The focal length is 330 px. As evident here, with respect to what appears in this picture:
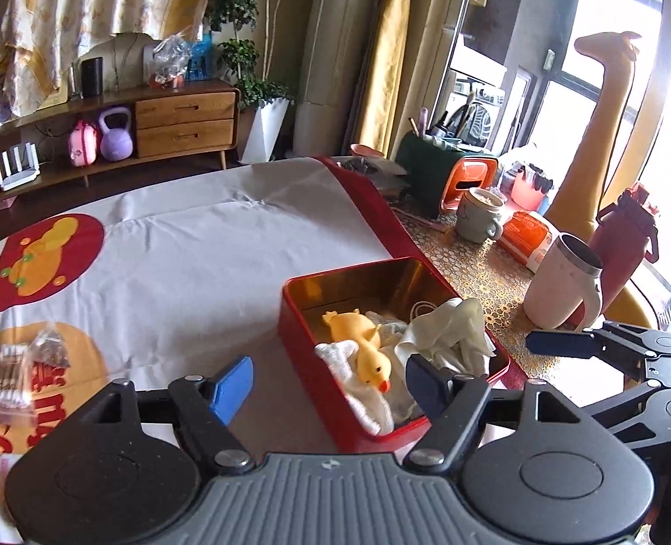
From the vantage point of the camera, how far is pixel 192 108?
1310 mm

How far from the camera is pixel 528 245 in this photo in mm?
545

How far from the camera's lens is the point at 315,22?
135.6 centimetres

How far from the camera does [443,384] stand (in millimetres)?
101

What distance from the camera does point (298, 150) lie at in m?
1.819

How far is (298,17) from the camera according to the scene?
1373mm

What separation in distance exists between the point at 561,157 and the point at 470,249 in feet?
8.369

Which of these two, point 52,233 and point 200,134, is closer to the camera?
point 52,233

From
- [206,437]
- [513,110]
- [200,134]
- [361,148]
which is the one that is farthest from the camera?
[513,110]

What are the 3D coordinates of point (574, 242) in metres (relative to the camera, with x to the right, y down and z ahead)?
(0.359, -0.047, 0.402)

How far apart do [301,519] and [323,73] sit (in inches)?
71.54

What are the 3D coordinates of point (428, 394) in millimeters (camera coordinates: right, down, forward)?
(34, 44, 112)

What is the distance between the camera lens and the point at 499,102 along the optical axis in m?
1.925

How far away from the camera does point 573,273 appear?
0.359 m

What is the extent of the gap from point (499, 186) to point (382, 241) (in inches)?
93.46

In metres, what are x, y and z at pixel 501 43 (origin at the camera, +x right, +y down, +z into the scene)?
(1.154, -1.593, 1.676)

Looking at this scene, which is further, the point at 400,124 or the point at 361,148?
the point at 400,124

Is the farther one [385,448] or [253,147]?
[253,147]

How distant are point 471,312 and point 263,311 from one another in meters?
0.220

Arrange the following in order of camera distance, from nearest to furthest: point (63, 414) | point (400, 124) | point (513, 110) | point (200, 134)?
point (63, 414) → point (200, 134) → point (400, 124) → point (513, 110)

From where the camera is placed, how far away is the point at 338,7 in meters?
1.256

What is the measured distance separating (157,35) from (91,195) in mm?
844

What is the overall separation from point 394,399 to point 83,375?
11.79 inches
